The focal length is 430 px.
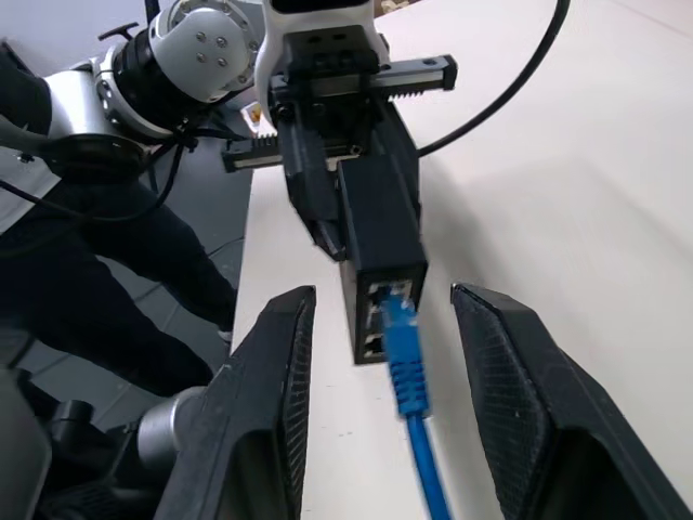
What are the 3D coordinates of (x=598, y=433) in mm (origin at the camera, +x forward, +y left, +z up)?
(56, -34, -23)

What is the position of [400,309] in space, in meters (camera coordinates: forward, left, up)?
(0.113, -0.016, -0.013)

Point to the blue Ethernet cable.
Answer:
[406,379]

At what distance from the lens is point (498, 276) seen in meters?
0.225

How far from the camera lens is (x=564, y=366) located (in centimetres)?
6.5

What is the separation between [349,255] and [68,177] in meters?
0.236

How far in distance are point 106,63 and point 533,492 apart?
0.966 ft

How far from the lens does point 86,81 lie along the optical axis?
255mm

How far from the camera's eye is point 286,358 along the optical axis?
6.8cm

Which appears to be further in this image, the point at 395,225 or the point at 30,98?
the point at 30,98

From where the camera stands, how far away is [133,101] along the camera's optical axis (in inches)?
10.02

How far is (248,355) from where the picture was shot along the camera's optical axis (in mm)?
70

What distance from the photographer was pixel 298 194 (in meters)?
0.135

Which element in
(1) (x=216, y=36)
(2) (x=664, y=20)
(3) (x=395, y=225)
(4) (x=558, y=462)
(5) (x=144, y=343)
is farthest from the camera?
(5) (x=144, y=343)

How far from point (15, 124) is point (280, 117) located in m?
0.174

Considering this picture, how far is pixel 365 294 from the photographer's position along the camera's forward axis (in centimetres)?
11.4

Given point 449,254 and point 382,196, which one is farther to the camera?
point 449,254

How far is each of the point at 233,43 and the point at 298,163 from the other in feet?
0.429
